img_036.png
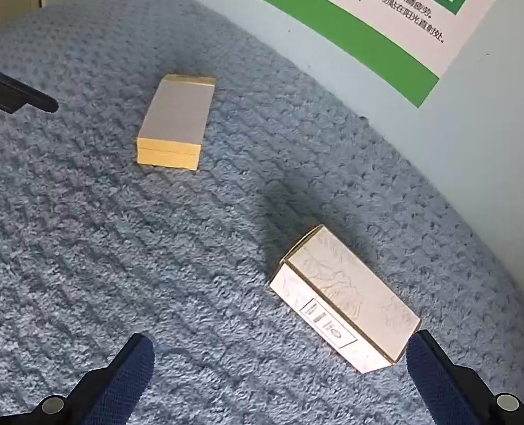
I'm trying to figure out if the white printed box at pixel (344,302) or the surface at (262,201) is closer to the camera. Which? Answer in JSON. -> {"estimate": "white printed box at pixel (344,302)"}
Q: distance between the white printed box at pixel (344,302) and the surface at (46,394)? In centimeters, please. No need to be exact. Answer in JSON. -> {"estimate_cm": 23}
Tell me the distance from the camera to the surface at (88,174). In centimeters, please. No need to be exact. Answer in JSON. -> {"estimate_cm": 28}
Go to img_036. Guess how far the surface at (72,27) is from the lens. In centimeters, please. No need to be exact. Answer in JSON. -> {"estimate_cm": 44}
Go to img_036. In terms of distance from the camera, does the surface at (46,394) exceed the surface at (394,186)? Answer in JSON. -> {"estimate": false}
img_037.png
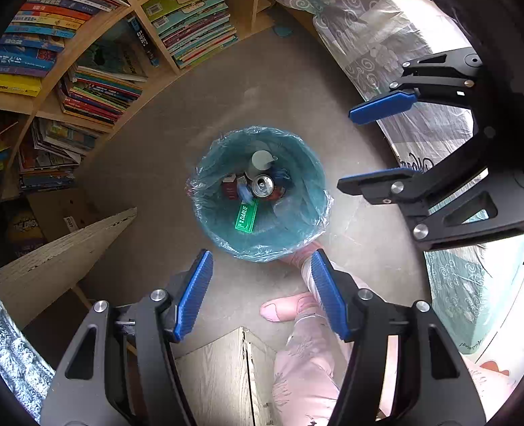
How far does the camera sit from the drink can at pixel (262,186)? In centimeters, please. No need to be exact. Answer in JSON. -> {"estimate_cm": 48}
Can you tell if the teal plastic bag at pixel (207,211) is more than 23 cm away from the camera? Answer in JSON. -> {"estimate": true}
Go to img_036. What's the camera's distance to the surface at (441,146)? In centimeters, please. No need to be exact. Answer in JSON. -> {"estimate_cm": 36}
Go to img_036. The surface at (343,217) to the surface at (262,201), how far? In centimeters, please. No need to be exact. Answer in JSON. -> {"estimate_cm": 8}
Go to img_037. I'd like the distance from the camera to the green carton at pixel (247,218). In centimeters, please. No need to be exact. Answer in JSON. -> {"estimate_cm": 50}
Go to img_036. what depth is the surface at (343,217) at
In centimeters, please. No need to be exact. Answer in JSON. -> {"estimate_cm": 32}
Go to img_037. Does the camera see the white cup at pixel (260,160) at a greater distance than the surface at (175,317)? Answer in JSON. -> {"estimate": true}
